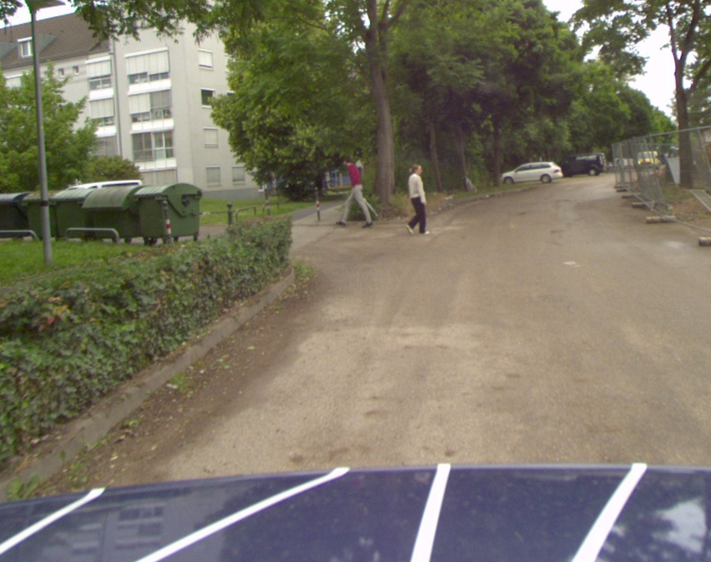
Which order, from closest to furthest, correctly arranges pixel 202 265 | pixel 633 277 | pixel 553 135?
pixel 202 265 < pixel 633 277 < pixel 553 135

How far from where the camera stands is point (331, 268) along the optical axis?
1062 cm

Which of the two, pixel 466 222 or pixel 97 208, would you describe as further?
pixel 466 222

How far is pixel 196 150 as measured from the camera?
45531 millimetres

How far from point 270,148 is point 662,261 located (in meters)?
25.3

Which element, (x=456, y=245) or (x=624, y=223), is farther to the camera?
(x=624, y=223)

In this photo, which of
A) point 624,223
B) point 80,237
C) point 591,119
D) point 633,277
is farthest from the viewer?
point 591,119

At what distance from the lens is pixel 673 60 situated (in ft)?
50.1

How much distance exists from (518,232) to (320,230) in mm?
5853

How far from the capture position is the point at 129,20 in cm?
530

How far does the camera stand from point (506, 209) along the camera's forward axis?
1948 cm

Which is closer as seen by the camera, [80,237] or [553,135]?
[80,237]

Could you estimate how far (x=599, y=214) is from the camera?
16.0 metres

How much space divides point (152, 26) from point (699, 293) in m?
7.57

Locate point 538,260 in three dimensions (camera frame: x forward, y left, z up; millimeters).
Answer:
(9879, -3268, 332)

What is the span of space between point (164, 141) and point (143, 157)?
2.65 m

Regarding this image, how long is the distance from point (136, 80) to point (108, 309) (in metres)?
50.5

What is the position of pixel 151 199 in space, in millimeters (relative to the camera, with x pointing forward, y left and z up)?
(13585, 4365, 1867)

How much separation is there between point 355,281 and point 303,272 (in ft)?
5.28

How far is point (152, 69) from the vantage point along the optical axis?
45.8 m

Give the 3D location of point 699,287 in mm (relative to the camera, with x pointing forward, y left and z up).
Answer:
(7050, -4510, -132)

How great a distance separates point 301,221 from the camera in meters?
19.9

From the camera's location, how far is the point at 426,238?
13.4 metres
